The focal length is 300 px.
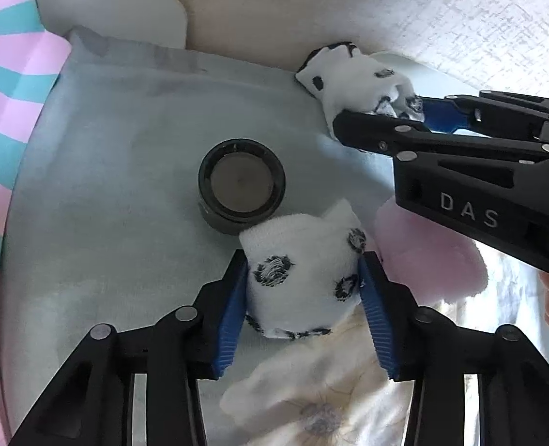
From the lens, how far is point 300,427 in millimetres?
137

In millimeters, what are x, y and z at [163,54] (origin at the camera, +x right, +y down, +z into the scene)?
(-74, -103, 158)

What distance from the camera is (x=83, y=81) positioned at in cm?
13.8

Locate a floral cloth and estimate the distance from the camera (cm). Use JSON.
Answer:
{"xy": [326, 410], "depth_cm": 14.3}

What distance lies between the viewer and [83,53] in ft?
0.45

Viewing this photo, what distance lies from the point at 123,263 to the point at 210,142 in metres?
0.08

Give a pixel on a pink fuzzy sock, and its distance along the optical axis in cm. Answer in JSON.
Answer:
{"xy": [427, 260], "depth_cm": 11.9}

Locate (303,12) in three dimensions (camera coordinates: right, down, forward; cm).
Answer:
(1.5, -13.0, 15.1)

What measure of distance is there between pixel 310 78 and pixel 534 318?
0.32 metres

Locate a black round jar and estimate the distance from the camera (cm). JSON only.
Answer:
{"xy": [241, 185], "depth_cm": 13.6}

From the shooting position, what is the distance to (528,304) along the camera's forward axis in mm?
211

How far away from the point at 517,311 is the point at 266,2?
13.05 inches

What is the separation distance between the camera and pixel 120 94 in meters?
0.15

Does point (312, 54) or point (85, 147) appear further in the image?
point (312, 54)

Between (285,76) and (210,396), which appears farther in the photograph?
(285,76)

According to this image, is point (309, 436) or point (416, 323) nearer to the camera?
point (416, 323)

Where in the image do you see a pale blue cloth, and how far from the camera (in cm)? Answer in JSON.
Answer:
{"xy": [122, 139], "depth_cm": 14.3}

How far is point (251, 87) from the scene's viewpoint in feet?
0.56

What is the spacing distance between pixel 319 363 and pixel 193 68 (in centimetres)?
18.7

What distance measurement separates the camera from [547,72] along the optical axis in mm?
145

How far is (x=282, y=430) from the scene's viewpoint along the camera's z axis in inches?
5.31
